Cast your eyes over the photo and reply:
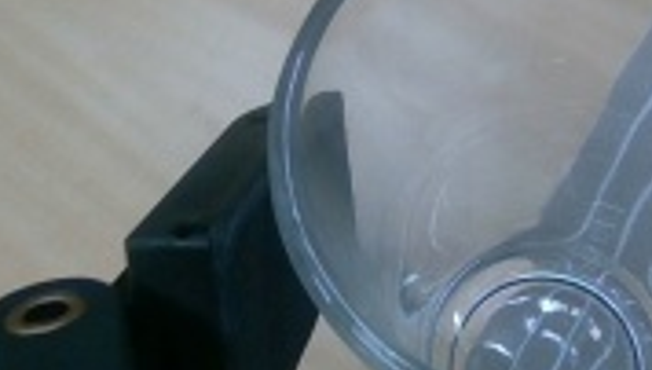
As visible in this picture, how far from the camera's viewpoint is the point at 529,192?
0.482 ft

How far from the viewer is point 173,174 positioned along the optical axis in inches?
10.02

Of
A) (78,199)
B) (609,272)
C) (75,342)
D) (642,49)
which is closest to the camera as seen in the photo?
(75,342)

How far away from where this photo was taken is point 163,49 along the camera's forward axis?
276mm

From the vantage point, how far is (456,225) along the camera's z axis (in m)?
0.151

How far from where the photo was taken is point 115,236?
24.9cm

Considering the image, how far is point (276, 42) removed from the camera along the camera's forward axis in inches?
10.69

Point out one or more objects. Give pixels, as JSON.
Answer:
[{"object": "glass", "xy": [602, 170]}]

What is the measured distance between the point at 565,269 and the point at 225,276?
0.105 meters

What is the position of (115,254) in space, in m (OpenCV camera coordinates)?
(-0.057, 0.019, 0.245)

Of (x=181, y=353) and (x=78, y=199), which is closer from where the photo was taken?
(x=181, y=353)

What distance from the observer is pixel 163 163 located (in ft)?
0.843

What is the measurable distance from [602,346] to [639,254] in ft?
0.076

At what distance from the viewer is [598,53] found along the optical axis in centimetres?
10.2

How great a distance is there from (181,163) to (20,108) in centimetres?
5.6

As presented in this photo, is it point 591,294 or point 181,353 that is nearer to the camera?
point 181,353

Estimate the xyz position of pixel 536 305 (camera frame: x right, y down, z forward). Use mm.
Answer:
(44, 25, 163)

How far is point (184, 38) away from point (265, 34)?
0.086ft
